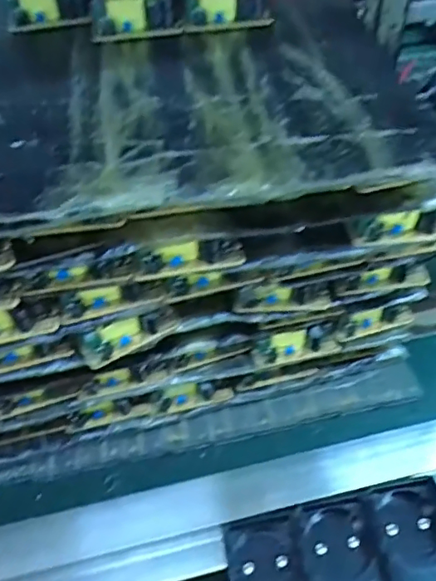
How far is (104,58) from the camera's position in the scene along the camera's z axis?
0.368 m

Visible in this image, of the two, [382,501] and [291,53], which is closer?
[382,501]

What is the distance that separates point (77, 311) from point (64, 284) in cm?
2.7

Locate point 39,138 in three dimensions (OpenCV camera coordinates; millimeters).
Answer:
(-101, -86, 305)

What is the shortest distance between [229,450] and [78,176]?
240 mm

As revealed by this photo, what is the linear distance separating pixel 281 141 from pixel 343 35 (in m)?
0.140

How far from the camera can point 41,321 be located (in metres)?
0.328

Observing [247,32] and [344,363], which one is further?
[344,363]

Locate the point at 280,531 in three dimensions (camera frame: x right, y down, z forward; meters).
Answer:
(0.035, 0.137, 0.312)

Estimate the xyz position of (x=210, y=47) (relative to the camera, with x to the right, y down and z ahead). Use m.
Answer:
(-0.005, -0.167, 0.371)

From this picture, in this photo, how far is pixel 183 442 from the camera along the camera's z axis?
0.411 metres

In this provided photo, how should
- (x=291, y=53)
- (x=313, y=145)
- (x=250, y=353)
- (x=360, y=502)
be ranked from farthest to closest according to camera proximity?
(x=250, y=353) > (x=291, y=53) > (x=360, y=502) > (x=313, y=145)

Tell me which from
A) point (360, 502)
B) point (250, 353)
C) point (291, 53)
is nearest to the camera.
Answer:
point (360, 502)

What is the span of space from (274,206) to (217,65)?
0.116 metres

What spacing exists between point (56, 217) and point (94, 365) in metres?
0.119

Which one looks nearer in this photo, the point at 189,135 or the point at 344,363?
the point at 189,135

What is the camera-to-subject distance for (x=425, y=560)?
307 millimetres

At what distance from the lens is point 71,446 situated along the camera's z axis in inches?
15.99

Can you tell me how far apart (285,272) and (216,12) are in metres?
0.196

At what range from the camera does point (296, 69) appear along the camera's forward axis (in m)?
0.344

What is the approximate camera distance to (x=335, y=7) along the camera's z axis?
40.7 cm

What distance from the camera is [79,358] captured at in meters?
0.354

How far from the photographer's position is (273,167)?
0.277 metres
